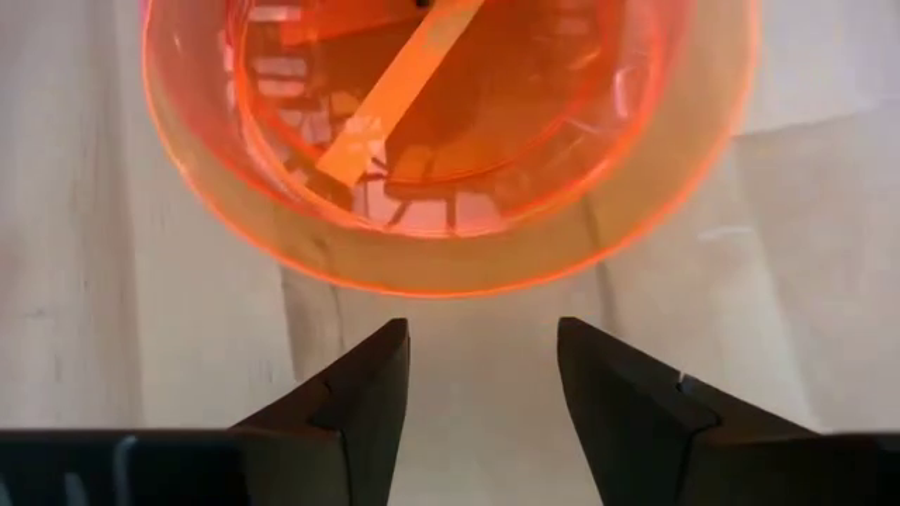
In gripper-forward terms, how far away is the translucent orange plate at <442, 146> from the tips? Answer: About 0.040 m
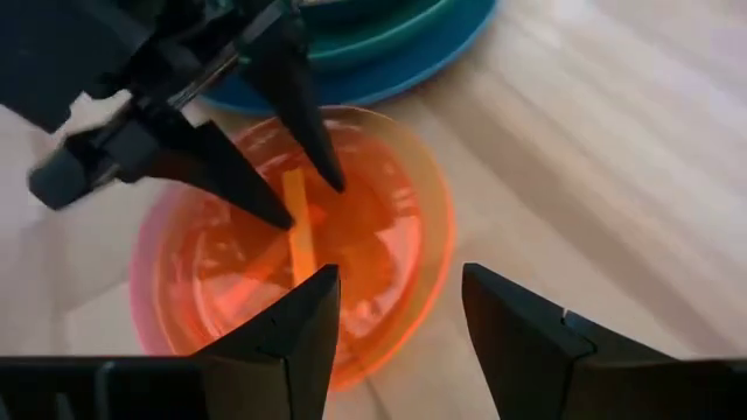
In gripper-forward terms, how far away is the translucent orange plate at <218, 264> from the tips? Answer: About 0.089 m
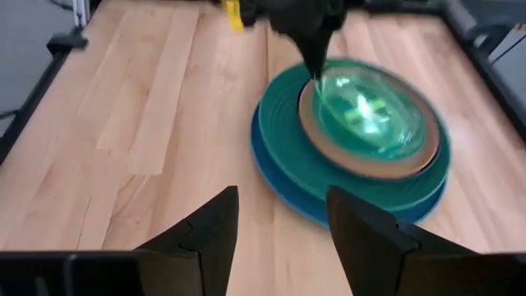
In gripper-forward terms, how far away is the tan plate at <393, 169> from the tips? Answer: About 0.183 m
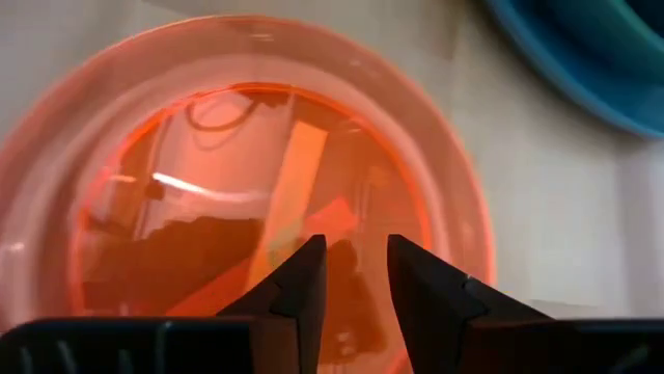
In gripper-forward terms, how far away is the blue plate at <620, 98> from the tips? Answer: About 0.076 m
